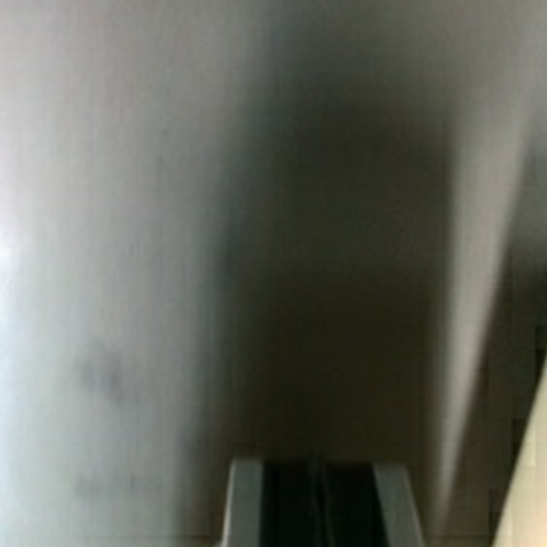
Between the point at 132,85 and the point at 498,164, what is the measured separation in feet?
0.275

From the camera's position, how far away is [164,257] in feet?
0.384

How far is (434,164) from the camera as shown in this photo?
0.348ft

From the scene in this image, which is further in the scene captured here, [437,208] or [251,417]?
[251,417]

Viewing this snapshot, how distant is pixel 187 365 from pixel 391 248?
58 millimetres

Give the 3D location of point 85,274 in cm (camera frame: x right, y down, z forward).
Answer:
(-4.8, 0.0, 11.9)

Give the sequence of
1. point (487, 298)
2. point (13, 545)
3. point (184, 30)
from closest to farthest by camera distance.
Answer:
1. point (184, 30)
2. point (487, 298)
3. point (13, 545)

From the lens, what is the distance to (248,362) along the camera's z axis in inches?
5.08

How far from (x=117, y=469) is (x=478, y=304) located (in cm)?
10.9

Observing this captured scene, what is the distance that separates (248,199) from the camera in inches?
4.35

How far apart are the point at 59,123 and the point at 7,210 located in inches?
0.83

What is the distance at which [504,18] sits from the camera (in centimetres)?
9.4

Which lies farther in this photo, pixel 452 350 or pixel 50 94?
pixel 452 350

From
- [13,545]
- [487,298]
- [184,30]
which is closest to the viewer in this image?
[184,30]

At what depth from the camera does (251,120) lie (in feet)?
0.338

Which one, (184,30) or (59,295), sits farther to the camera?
(59,295)

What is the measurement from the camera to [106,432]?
140 millimetres

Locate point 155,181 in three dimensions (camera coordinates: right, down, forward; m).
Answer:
(-0.028, -0.012, 0.109)

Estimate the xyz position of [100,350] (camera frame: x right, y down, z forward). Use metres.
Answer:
(-0.048, 0.012, 0.128)

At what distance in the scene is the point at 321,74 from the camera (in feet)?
0.324

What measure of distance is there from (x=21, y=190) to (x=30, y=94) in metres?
0.016

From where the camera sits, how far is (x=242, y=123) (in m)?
0.103

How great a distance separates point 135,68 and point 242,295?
1.63 inches
